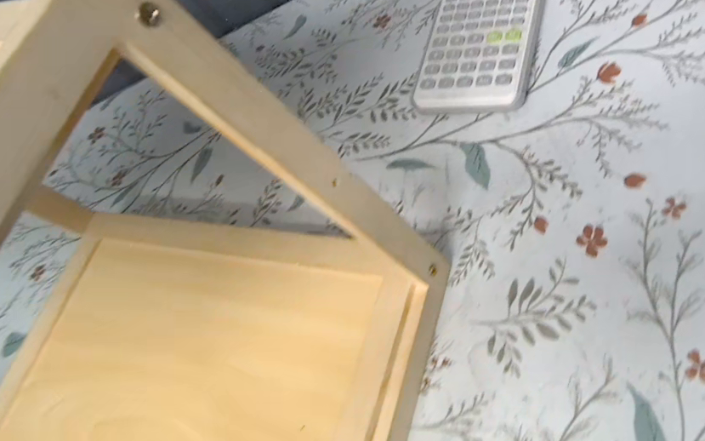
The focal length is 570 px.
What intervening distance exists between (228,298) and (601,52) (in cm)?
27.6

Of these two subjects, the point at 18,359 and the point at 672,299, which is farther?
the point at 18,359

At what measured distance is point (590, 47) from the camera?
13.48 inches

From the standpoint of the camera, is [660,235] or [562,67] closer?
[660,235]

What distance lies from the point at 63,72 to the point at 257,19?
1.481 feet

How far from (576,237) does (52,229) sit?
18.00 inches

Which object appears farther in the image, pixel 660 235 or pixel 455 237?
pixel 455 237

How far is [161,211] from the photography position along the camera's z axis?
504 millimetres

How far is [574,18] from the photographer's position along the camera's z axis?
14.12 inches

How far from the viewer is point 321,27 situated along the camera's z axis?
19.95 inches

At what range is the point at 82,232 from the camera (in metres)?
0.503

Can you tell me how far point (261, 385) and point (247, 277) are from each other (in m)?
0.067

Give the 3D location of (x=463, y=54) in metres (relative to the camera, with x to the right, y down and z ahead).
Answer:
(0.077, -0.108, 0.382)

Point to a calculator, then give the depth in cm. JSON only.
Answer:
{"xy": [490, 27], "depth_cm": 37.8}

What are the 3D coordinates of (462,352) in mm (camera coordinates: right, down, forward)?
(61, 66, 313)

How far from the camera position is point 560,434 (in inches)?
10.50

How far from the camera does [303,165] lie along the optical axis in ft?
0.771

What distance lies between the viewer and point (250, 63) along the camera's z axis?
1.781 ft
